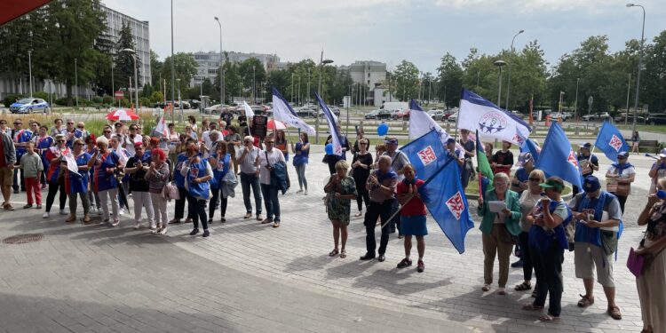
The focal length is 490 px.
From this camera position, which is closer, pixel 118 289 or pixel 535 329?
pixel 535 329

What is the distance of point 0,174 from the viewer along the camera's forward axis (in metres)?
12.0

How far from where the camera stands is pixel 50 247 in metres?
8.82

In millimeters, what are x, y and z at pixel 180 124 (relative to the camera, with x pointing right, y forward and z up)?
(-12761, 40688, 3497)

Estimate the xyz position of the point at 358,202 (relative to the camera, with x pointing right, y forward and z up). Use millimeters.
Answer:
(616, 11812, -886)

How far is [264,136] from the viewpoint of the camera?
2019 cm

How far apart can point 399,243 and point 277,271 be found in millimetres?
2739

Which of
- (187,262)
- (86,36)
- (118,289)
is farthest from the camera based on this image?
(86,36)

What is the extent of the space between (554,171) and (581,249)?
1.32m

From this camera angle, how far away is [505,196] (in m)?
6.68

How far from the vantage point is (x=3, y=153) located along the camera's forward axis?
12.0 metres

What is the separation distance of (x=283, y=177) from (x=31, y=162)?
627 centimetres

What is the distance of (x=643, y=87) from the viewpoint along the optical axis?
7031 centimetres

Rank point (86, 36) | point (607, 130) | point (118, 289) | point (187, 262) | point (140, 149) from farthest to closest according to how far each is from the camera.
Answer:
point (86, 36), point (607, 130), point (140, 149), point (187, 262), point (118, 289)

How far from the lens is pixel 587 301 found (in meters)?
6.54

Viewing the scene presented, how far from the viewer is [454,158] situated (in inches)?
297

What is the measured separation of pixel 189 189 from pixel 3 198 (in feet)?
23.7

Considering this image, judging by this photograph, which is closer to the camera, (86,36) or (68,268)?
(68,268)

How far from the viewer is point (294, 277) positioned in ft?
24.8

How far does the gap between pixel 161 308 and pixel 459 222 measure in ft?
14.8

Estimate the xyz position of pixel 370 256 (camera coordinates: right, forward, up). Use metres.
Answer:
(0.66, 8.45, -1.56)

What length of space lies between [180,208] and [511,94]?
181 ft
